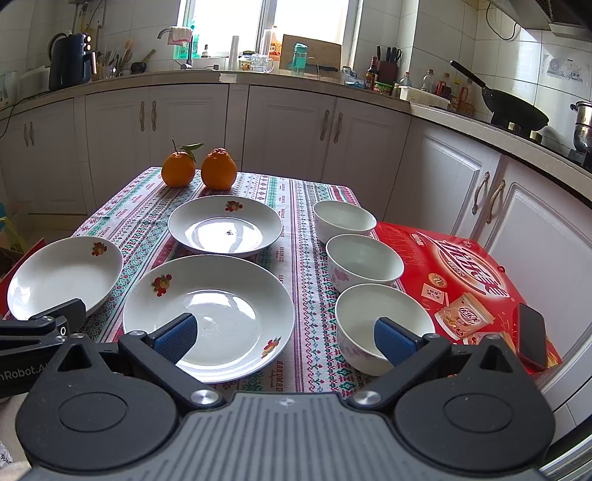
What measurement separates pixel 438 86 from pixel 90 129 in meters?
1.837

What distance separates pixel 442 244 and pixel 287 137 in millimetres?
853

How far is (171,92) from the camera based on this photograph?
98.0 cm

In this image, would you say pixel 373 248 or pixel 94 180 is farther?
pixel 94 180

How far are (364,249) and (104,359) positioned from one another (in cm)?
37.4

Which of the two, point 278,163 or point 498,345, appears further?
point 278,163

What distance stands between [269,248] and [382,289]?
0.644 feet

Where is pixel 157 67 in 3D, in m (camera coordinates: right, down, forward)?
(-0.788, -1.137, 1.254)

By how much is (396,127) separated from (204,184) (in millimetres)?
988

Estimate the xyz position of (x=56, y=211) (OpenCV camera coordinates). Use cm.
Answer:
(-140.3, -26.1, 123.3)

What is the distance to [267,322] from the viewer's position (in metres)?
0.295

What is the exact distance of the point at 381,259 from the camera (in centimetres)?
38.7

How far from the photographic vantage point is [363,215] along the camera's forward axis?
479mm

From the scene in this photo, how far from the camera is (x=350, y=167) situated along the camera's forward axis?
1.242 metres

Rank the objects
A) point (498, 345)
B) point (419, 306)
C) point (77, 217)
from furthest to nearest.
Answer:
point (77, 217) > point (419, 306) > point (498, 345)

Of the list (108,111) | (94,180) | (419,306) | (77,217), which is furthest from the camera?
(77,217)

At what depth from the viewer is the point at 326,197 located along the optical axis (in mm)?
646

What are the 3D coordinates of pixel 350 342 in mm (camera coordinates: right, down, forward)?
(57, 79, 232)

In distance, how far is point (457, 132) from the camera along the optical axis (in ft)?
2.533

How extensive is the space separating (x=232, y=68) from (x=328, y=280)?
1447 mm

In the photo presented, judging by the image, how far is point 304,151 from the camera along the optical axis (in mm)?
1195

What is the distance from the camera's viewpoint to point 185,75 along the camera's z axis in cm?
92.8

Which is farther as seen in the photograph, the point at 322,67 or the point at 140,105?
the point at 322,67
